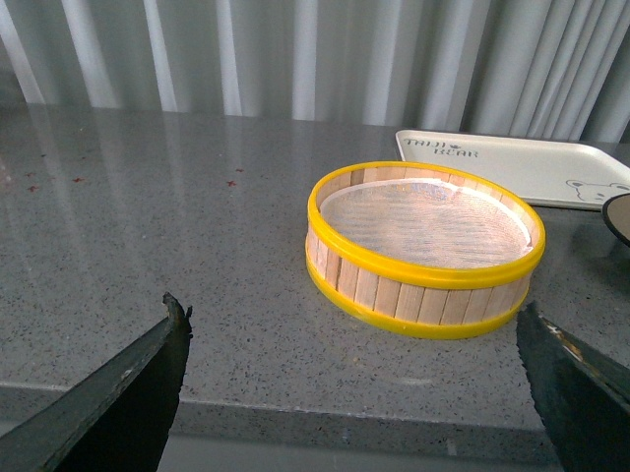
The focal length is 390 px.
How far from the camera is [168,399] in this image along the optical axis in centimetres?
8.6

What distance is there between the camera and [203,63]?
787 mm

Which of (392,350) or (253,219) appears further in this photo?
(253,219)

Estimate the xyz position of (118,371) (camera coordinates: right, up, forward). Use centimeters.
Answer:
(-3.7, -2.4, 7.4)

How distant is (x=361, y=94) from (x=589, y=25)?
1.343 feet

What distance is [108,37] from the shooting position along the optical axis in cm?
76.5

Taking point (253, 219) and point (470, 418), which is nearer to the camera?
point (470, 418)

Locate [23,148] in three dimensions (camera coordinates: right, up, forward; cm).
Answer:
(-46.5, 15.0, 62.1)

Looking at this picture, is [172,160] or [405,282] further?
[172,160]

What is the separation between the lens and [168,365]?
8.5cm

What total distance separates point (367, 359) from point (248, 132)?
56.4cm

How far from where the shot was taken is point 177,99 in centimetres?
80.4

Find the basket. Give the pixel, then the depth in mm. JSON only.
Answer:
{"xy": [423, 247], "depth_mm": 377}

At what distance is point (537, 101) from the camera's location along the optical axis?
2.522 feet

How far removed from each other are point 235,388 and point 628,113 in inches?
36.07

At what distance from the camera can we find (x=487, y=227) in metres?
0.414

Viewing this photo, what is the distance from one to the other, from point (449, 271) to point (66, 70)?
907 millimetres

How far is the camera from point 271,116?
83.6 cm
